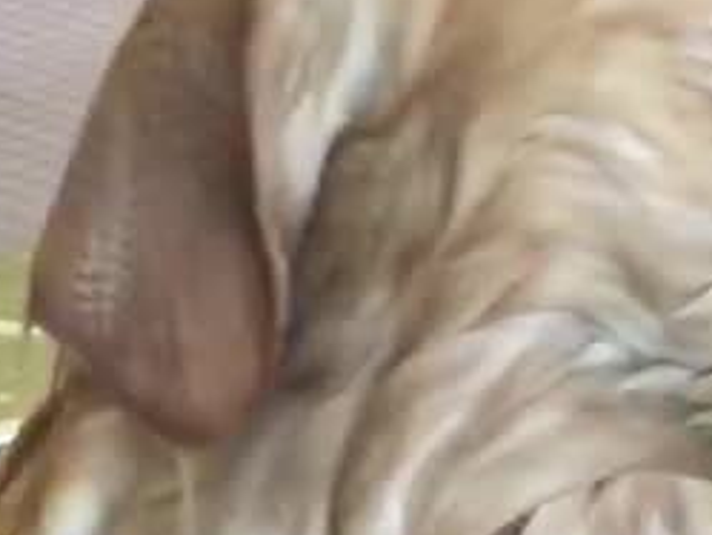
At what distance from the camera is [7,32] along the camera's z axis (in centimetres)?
195

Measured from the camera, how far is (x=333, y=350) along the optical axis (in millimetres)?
739

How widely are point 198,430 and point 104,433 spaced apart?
80mm

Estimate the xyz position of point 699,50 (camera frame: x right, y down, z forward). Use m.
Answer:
(0.07, -0.05, 0.71)

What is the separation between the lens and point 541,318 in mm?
730

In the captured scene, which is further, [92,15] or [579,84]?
[92,15]

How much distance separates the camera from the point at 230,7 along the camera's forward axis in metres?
0.70

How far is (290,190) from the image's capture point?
0.71 m

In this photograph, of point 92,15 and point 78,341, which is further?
point 92,15

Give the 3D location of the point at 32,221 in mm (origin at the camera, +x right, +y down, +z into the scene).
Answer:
(-162, -23, 1630)

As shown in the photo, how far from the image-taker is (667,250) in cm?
72

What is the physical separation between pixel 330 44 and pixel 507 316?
75 mm

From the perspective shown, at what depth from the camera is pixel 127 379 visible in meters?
0.69

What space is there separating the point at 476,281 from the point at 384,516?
65mm

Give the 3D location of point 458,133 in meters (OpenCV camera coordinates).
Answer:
(0.02, -0.03, 0.72)

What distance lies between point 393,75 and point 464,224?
4 cm

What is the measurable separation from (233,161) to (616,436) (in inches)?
4.7

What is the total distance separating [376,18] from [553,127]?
5 centimetres

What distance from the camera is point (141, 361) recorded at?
689mm

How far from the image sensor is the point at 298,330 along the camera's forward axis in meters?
0.74

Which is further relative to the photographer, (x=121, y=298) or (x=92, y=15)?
(x=92, y=15)
